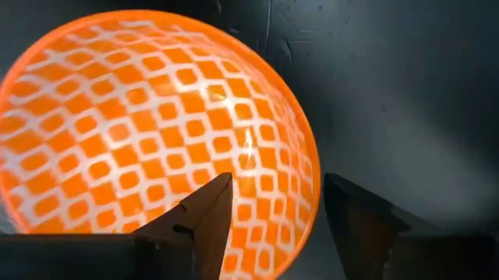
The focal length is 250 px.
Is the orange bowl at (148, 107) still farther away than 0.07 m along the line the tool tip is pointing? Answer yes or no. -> no
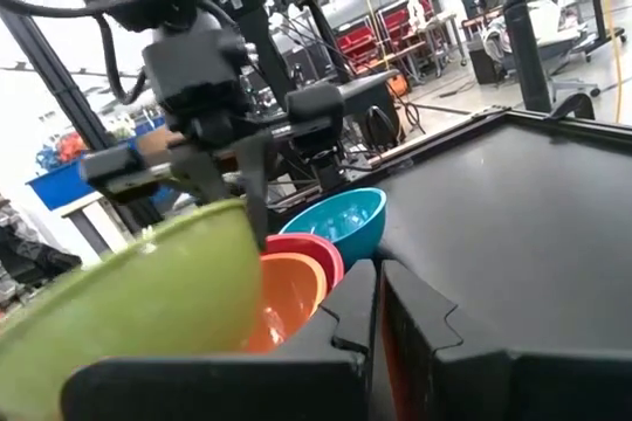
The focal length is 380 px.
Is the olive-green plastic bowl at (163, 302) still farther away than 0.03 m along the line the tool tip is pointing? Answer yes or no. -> yes
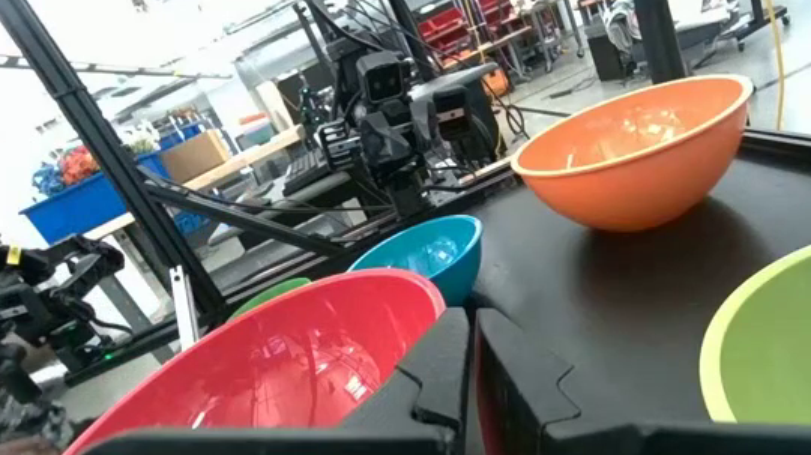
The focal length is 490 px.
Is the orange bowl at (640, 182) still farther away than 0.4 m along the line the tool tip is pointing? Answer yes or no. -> no
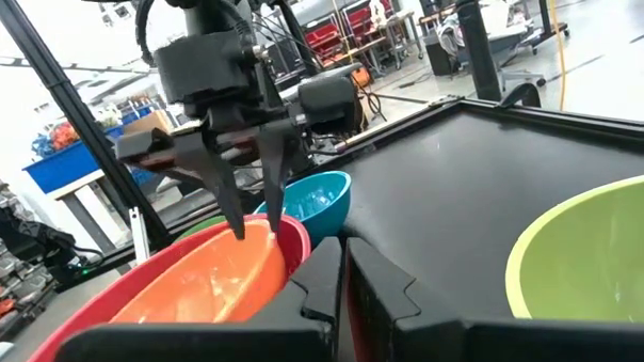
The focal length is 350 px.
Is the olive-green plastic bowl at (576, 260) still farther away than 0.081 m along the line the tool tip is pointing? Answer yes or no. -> no
